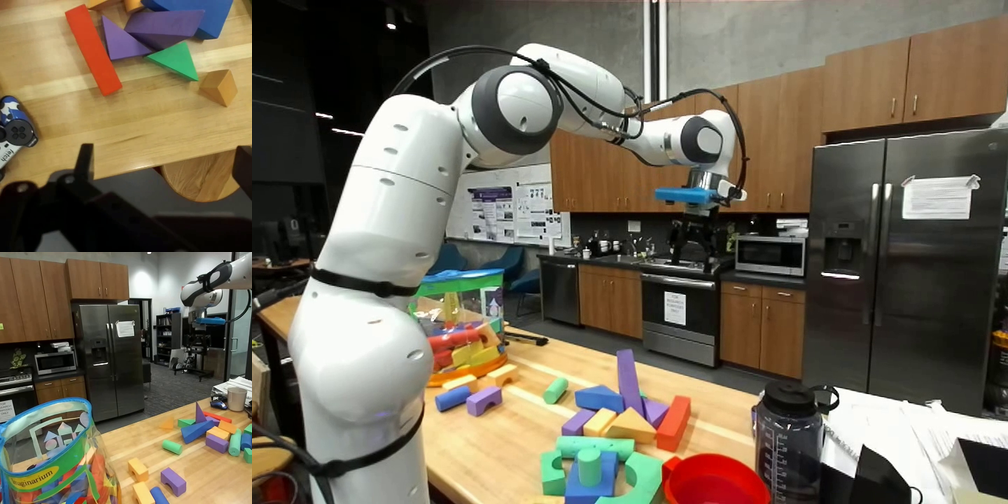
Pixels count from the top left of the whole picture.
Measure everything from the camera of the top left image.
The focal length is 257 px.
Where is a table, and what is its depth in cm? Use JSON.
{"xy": [138, 122], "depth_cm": 49.7}
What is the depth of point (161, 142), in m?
0.51
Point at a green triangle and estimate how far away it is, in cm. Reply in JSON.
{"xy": [178, 60], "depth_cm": 44.8}
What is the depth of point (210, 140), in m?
0.52
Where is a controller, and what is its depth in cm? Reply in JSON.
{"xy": [2, 148], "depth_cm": 43.5}
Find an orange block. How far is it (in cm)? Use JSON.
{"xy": [220, 87], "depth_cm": 43.2}
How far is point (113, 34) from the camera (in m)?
0.43
